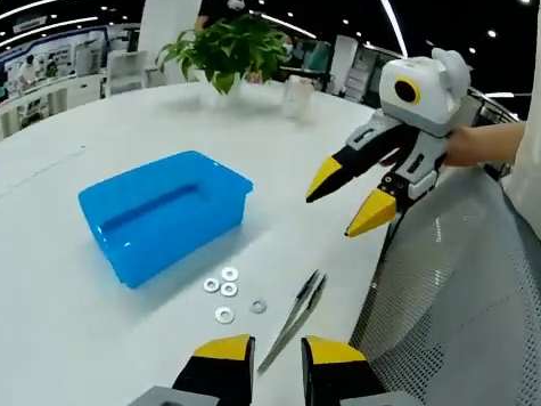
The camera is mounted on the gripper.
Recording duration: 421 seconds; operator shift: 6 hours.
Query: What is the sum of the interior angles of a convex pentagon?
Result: 540 degrees
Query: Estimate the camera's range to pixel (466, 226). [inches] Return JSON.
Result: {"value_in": 8.4}
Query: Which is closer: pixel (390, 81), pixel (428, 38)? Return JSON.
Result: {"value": "pixel (390, 81)"}
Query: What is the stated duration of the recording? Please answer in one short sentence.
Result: The recording duration is 421 seconds.
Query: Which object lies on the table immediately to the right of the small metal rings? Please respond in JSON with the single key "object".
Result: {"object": "tweezers"}
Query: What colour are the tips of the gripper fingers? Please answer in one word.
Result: Yellow
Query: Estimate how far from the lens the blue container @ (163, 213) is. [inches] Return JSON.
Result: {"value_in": 10.8}
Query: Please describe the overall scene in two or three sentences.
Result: A white table holds an empty blue plastic bin, several small metal washers and a pair of metal tweezers, with a leafy green plant towards the back. A gripper with yellow-tipped fingers is held at the right, and the tips of another gripper appear at the bottom edge. The background shows a brightly lit indoor workspace with a dark ceiling.
